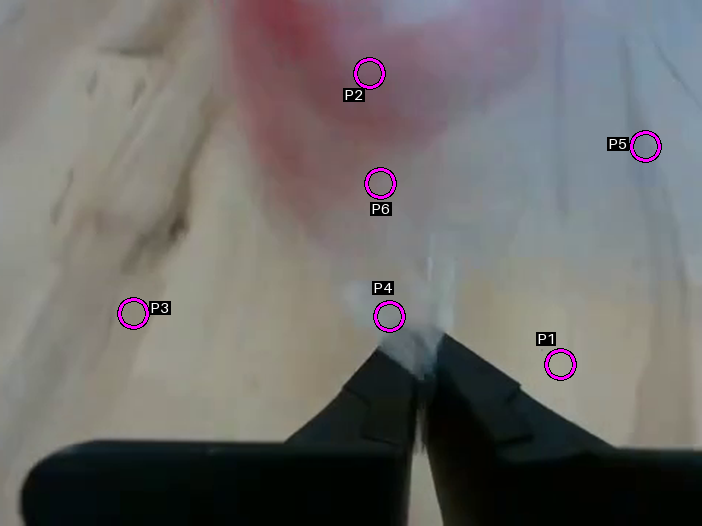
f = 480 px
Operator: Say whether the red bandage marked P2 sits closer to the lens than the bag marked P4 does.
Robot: Nope
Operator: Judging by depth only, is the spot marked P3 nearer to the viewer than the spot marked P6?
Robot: Yep
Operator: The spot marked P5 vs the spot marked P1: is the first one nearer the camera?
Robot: Nope
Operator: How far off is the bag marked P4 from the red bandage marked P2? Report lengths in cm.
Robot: 13
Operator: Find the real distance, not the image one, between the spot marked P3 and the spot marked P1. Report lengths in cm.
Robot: 14
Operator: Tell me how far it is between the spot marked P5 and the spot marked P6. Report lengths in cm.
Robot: 12
